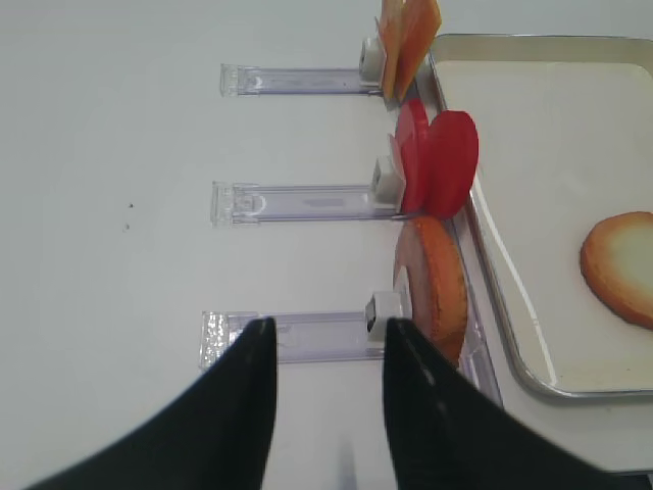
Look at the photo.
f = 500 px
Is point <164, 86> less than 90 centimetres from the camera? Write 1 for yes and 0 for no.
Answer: 1
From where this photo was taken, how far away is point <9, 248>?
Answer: Somewhere near 39.0 centimetres.
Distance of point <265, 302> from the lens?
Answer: Approximately 36.2 centimetres.
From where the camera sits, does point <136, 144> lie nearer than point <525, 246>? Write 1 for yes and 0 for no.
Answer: 0
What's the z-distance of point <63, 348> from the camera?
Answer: 34.2 centimetres, roughly.
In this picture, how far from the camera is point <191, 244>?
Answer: Close to 39.2 centimetres.
